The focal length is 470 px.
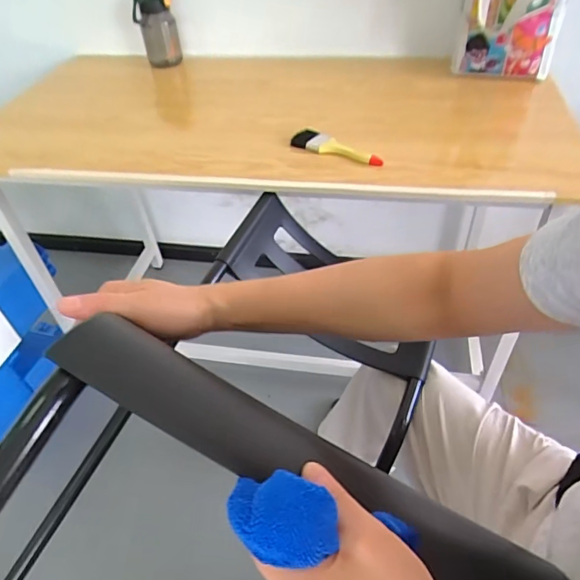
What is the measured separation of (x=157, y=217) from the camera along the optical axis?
152.7 cm

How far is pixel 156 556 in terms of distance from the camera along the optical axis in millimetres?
1025

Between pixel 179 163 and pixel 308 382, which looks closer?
pixel 179 163

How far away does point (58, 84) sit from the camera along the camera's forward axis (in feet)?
3.287

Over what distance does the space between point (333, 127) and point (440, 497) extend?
63.2 centimetres

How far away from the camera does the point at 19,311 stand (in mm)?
1174

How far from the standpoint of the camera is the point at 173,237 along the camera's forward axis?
162.7 centimetres

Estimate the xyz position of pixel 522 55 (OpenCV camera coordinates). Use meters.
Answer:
(0.444, -0.448, 0.887)

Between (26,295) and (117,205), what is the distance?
449mm

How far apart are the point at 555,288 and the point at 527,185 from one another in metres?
0.483

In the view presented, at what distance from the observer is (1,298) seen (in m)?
1.146

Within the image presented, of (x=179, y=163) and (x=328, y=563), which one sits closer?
(x=328, y=563)

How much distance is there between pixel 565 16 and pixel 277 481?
0.983m

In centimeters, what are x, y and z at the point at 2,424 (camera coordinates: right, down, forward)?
(-70.6, 33.1, 114.5)

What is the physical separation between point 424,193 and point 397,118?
0.824 ft

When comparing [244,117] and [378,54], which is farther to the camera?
[378,54]

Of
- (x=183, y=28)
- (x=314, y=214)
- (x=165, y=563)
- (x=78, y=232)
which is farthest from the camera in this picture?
(x=78, y=232)

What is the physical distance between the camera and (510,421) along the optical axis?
2.083 feet

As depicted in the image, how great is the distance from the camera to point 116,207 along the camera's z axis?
4.937ft

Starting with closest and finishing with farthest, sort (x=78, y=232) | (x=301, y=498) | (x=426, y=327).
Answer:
(x=301, y=498) < (x=426, y=327) < (x=78, y=232)

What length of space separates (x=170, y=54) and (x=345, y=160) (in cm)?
59.4

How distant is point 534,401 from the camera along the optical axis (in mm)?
1221

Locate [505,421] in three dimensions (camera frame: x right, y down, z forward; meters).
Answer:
(0.294, 0.180, 0.636)
